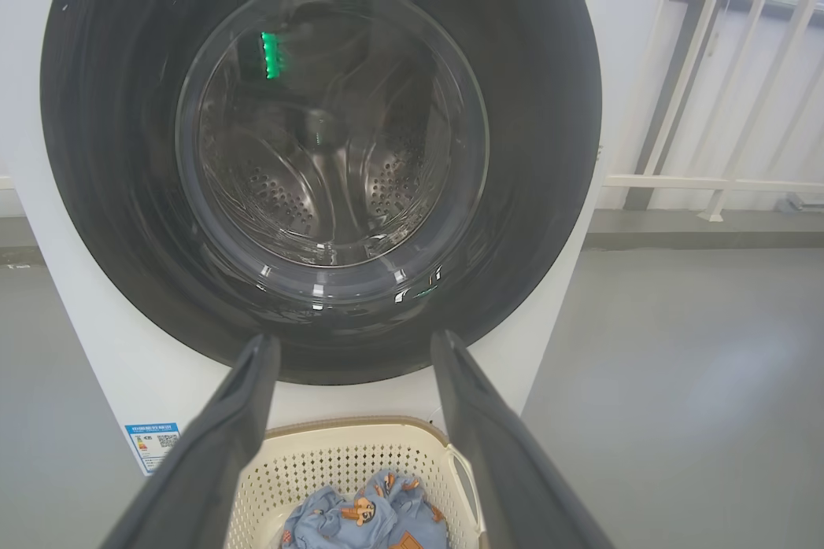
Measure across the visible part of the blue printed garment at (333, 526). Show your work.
True size: about 13.0 cm
Edges: (283, 526), (393, 526)
Apparent size = 393 - 283 = 110 px
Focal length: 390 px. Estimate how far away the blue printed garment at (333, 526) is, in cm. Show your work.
Distance from the camera = focal length * true size / apparent size = 390 * 13.0 / 110 = 46.1 cm
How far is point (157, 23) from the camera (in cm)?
28.4
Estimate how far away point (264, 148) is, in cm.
40.1
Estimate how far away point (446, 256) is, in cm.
43.7
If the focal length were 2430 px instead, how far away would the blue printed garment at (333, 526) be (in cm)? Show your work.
Distance from the camera = focal length * true size / apparent size = 2430 * 13.0 / 110 = 287.2 cm
